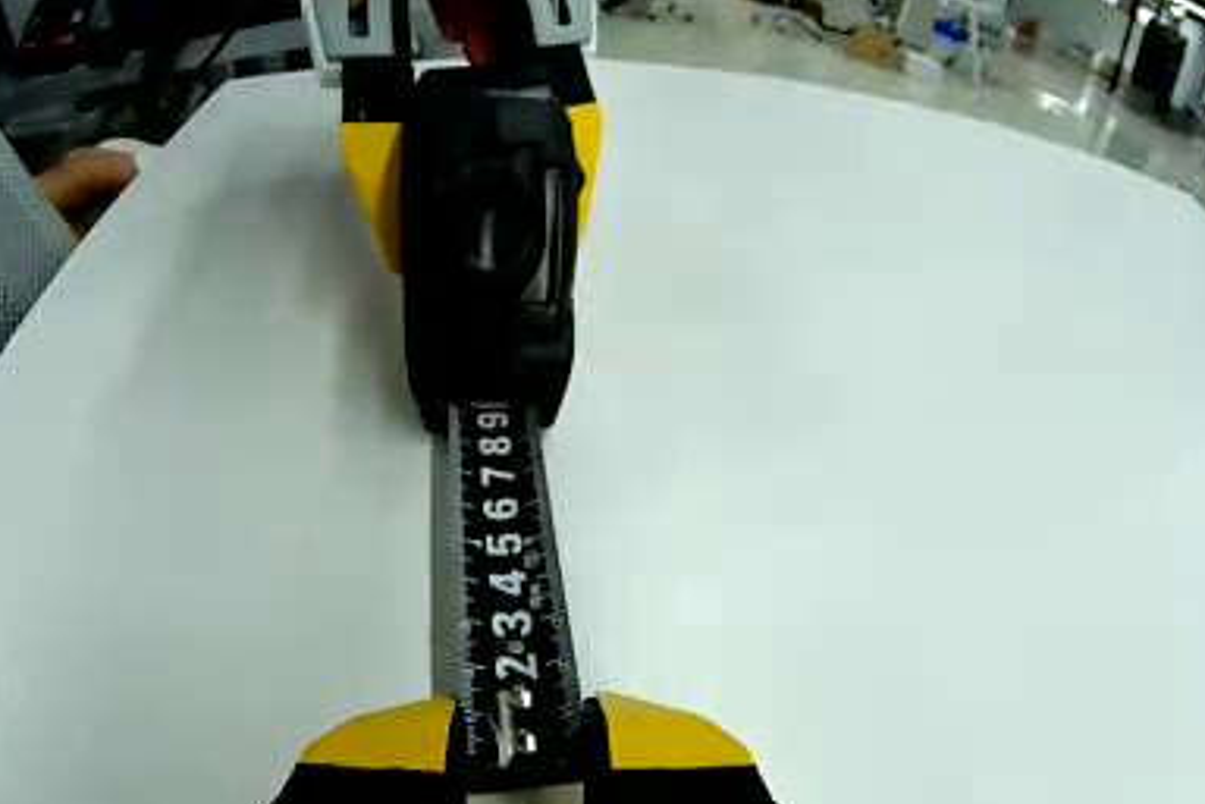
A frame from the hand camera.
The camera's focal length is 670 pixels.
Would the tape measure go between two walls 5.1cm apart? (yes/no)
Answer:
yes
